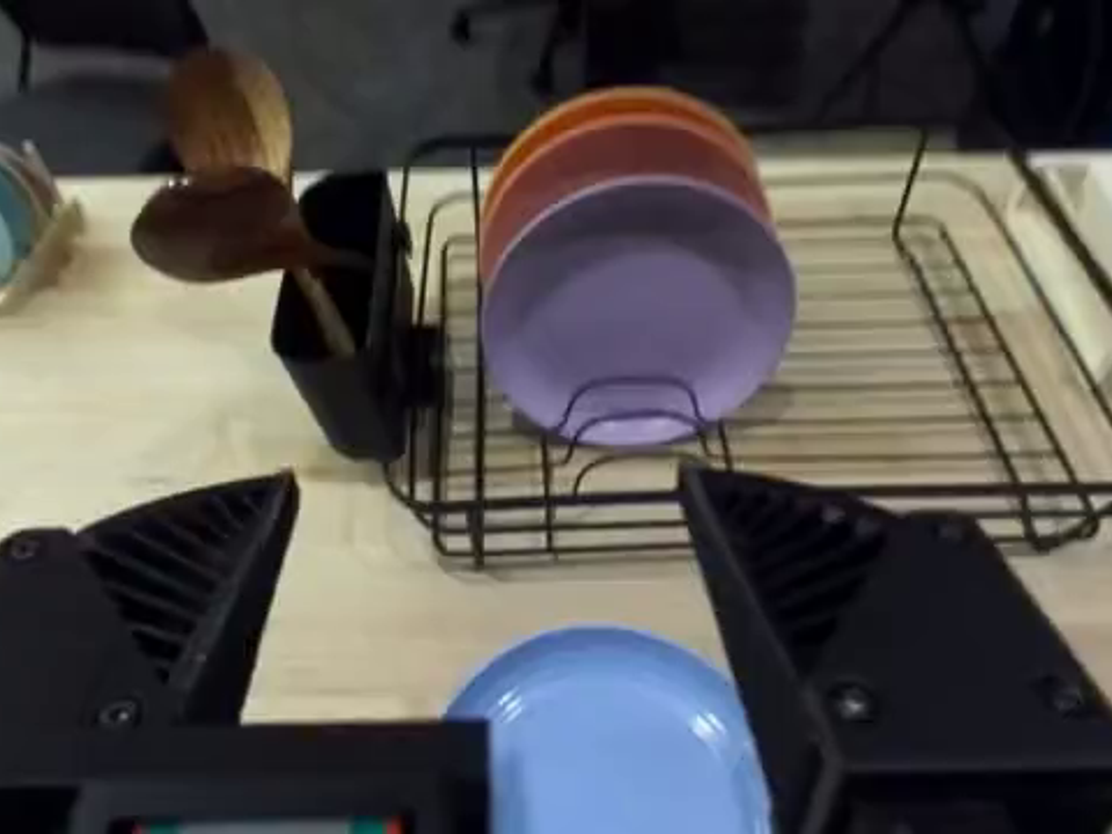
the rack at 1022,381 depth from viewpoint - 535 mm
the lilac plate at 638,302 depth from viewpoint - 493 mm
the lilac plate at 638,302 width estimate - 174 mm
